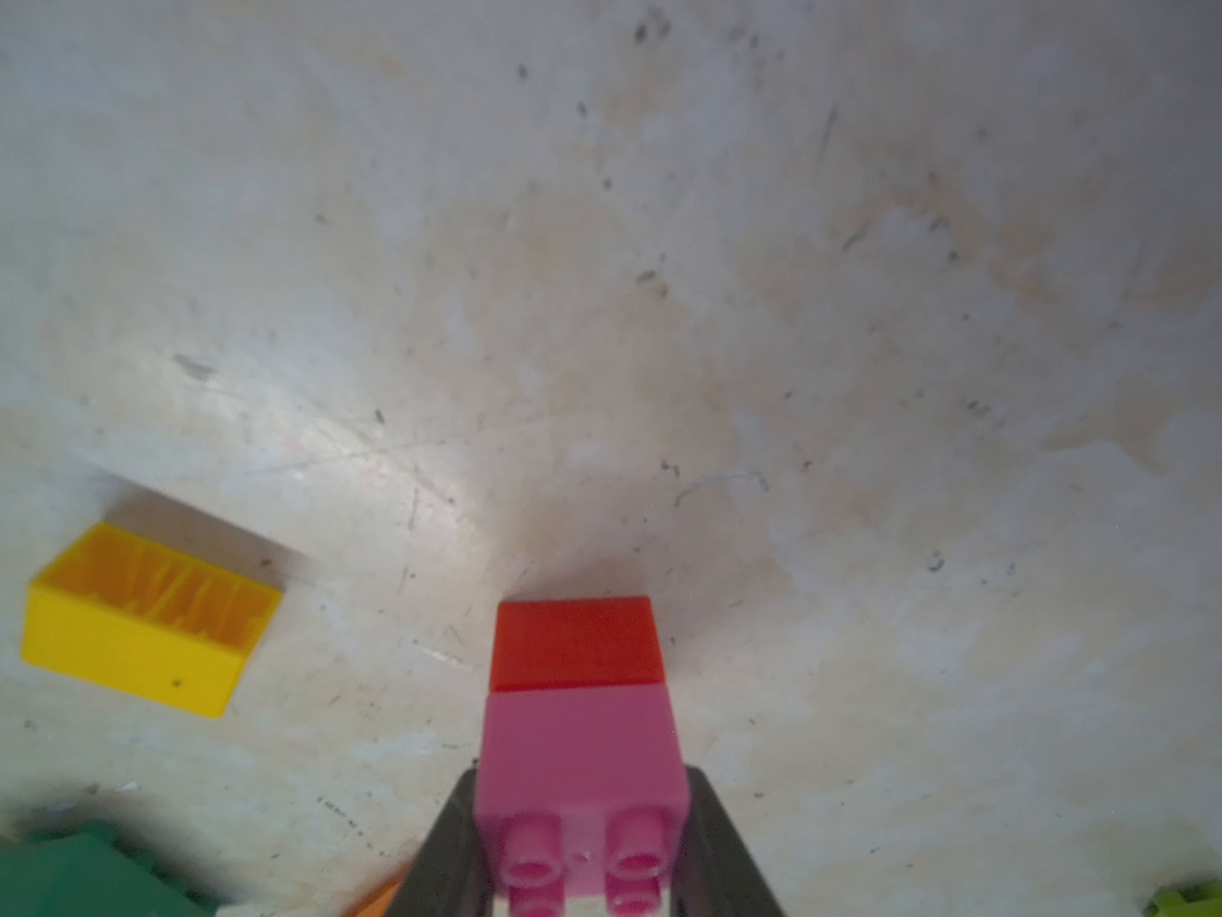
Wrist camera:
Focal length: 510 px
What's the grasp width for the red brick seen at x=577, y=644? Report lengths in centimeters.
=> 1.6cm.
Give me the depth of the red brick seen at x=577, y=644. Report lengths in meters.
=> 0.096m.
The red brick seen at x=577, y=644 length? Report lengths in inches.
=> 1.2in.
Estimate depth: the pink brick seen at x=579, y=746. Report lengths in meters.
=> 0.081m.
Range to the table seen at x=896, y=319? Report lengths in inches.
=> 3.1in.
